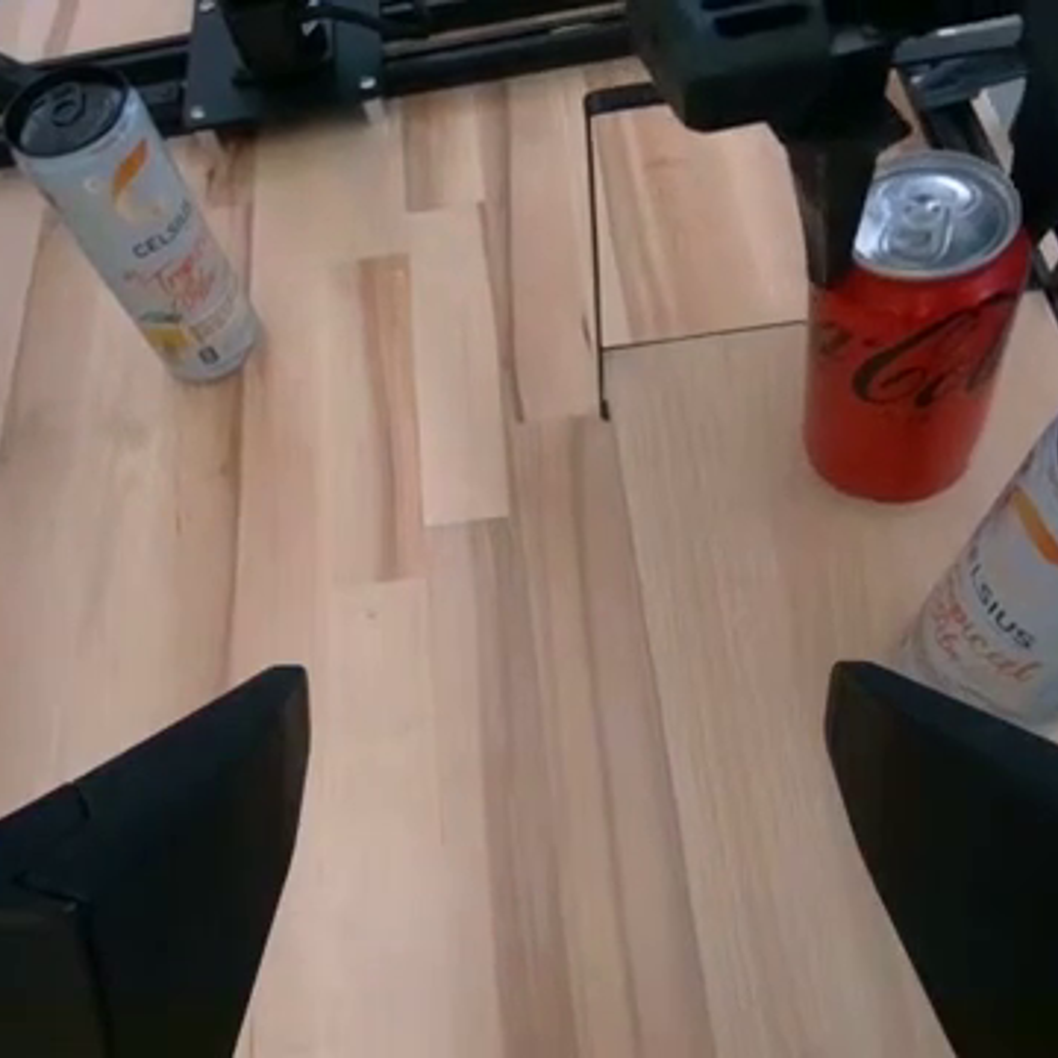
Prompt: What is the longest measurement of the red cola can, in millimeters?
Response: 125

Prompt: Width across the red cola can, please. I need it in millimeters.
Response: 61

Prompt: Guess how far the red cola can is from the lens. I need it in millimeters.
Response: 292

